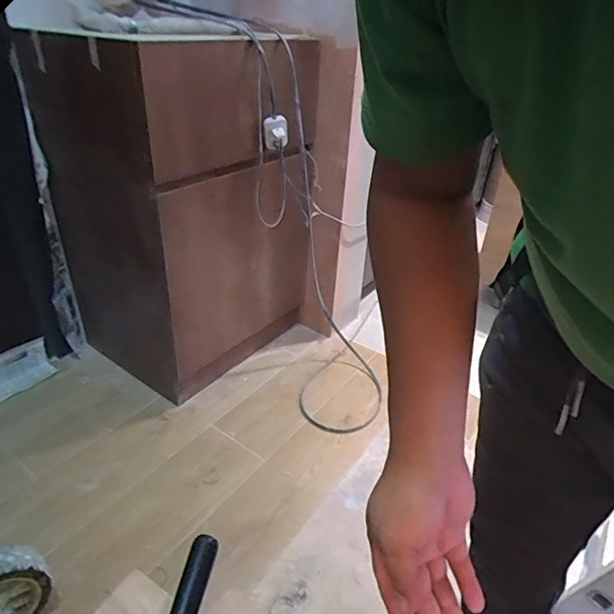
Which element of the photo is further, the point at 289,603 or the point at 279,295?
the point at 279,295

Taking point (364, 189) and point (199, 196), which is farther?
point (364, 189)

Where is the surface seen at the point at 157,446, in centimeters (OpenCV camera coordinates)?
(-38.9, 36.4, 122.2)

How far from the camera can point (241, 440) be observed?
4.142 ft

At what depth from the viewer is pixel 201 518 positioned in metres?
1.074

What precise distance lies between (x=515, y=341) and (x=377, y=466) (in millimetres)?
853

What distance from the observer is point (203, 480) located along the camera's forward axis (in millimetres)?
1148

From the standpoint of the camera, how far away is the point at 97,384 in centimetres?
141.5

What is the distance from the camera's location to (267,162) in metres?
1.151

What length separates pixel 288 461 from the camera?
1.209m

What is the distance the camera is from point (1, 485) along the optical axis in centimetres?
109.8

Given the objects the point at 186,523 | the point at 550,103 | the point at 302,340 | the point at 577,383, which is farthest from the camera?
the point at 302,340

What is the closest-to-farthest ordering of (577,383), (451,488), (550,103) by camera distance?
(550,103) → (451,488) → (577,383)

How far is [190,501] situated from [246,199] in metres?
0.755

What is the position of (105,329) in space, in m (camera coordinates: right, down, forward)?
(-0.602, 0.066, 1.395)

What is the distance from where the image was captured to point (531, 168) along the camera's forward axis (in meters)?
0.248

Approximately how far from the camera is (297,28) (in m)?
1.211

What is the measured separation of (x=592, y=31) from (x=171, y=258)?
96.6cm

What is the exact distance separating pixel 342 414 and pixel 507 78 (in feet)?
3.960

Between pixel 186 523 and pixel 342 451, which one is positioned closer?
pixel 186 523

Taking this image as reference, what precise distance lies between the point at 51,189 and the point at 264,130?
0.585 meters

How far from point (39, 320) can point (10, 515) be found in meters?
0.545

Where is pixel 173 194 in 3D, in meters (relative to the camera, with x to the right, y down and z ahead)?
(-0.296, -0.249, 1.032)
